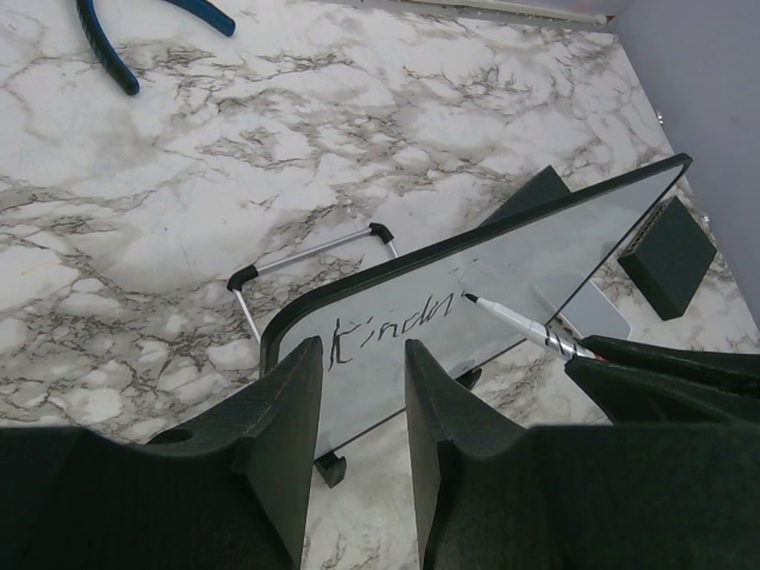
- If the camera pans left, will the marker located at (534, 331) drift toward the middle of the frame?
A. yes
B. no
- B
- If a right-to-left scan line sweeps across the photo, does it pass the gripper after or before the marker located at (534, 331)?
A. after
B. before
- A
